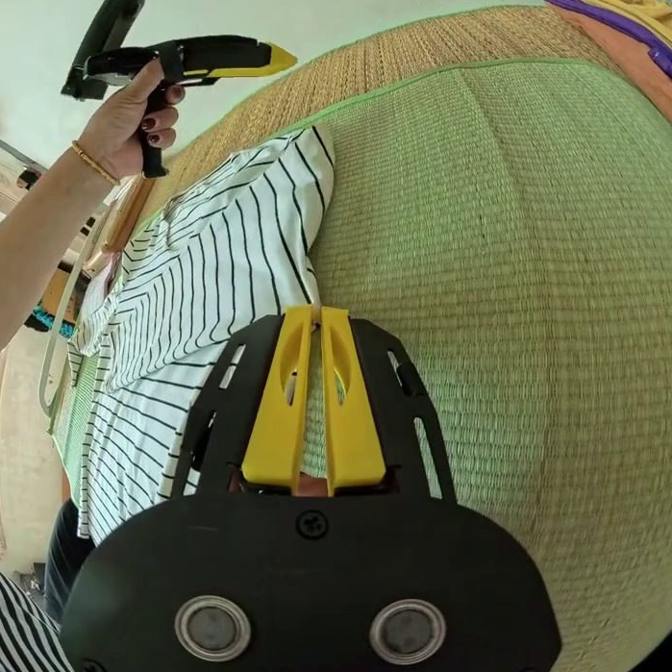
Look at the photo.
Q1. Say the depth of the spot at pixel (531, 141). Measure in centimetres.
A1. 16.8

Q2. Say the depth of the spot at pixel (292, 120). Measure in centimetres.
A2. 37.9

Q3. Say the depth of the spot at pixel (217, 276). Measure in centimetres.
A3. 32.2

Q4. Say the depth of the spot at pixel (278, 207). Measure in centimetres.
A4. 28.8

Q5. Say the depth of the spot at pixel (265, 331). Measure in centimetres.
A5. 10.0

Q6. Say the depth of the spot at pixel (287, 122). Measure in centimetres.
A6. 38.3

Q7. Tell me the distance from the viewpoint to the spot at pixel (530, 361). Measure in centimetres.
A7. 14.5

